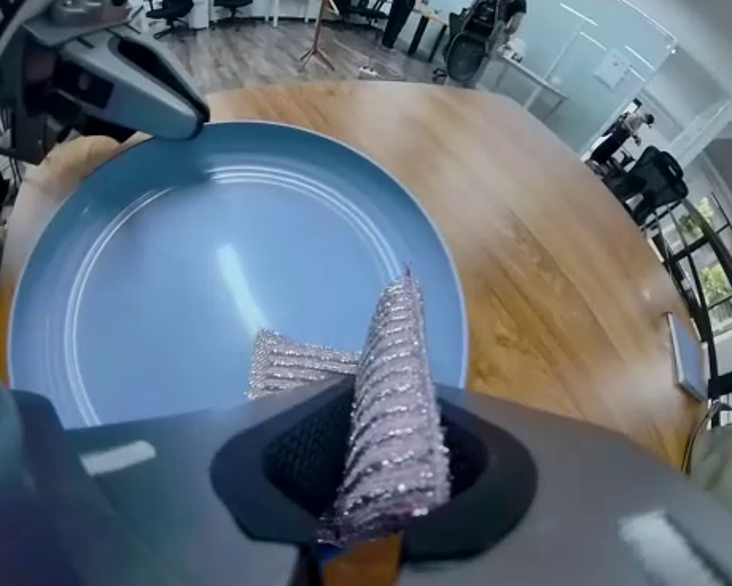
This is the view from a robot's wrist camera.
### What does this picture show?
A gripper holds a sparkly, ridged cloth-like item over a round plate on a wooden table, with an office-like room in the background.

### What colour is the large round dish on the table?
Light blue

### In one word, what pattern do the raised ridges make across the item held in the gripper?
Stripes

### Pixel x=524, y=144 or pixel x=408, y=198: which one is farther away from the camera? Answer in a sentence.
I'd go with pixel x=524, y=144.

### Now find how far the plate at x=186, y=269 is from pixel x=495, y=244. Use inches. Tell me briefly.
About 9.5 inches.

